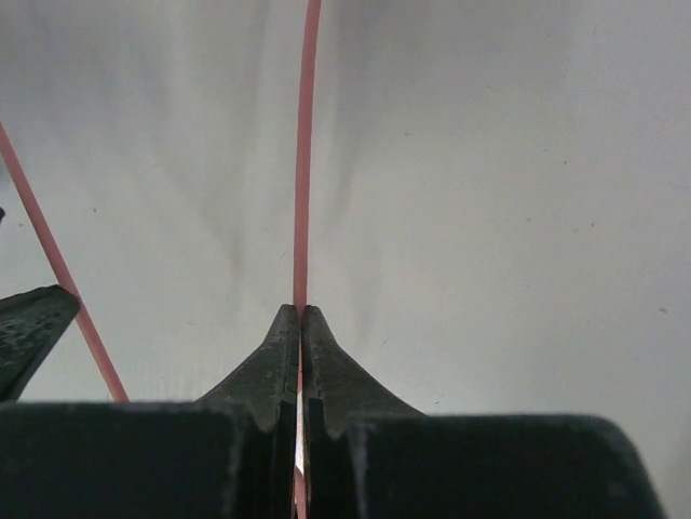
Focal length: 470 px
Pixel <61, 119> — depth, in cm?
18.0 cm
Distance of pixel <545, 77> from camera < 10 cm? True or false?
False
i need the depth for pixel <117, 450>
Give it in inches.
1.2 in
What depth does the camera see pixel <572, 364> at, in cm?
20.3 cm
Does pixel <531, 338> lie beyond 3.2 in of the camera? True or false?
True
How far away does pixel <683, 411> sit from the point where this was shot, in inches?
8.2 in
